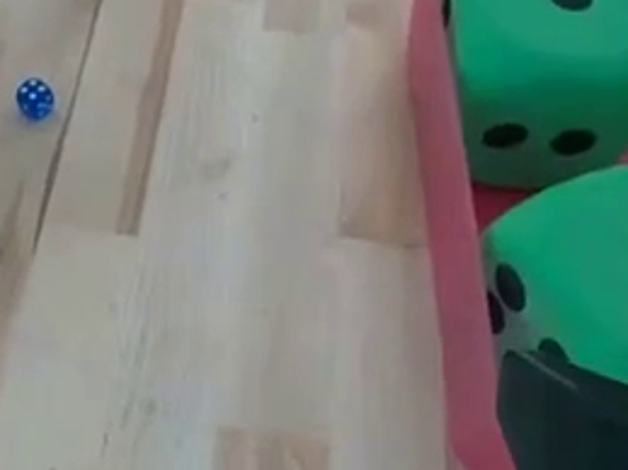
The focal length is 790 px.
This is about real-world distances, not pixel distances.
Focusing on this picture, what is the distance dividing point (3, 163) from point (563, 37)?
0.793 feet

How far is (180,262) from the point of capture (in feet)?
1.10

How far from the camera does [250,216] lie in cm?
35.4

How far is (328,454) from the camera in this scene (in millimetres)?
303

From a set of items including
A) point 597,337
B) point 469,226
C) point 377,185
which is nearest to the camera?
point 597,337

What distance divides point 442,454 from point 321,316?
70 millimetres

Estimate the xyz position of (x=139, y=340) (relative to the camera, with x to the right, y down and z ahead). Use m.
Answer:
(-0.072, 0.043, 0.314)

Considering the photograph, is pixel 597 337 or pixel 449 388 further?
pixel 449 388

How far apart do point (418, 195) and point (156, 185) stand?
119 millimetres

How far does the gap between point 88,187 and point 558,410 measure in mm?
284

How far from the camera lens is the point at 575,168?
14.31 inches

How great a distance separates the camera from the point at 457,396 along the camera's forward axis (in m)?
0.31

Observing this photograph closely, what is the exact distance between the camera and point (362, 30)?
0.42 metres

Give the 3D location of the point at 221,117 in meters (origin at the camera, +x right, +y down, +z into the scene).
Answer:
(-0.046, -0.057, 0.382)

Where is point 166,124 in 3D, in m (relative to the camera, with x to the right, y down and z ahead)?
(-0.072, -0.053, 0.374)

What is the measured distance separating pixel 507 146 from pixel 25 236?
209 mm

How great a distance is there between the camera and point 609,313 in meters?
0.26

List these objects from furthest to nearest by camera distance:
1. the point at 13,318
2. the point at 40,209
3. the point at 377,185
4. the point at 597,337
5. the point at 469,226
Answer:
the point at 377,185
the point at 40,209
the point at 13,318
the point at 469,226
the point at 597,337

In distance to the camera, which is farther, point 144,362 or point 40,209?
point 40,209

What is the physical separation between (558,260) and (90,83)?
0.23 m

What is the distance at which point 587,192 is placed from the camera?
0.28 meters

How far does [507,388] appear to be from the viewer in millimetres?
114

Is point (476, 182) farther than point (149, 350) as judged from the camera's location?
Yes
